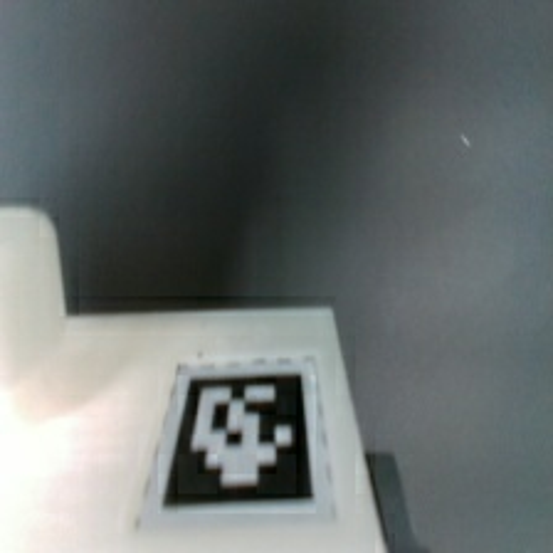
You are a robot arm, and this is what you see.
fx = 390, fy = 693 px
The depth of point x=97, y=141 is 11.3 cm.
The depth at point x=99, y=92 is 11.1 cm.
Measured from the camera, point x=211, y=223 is 12.1 cm away.
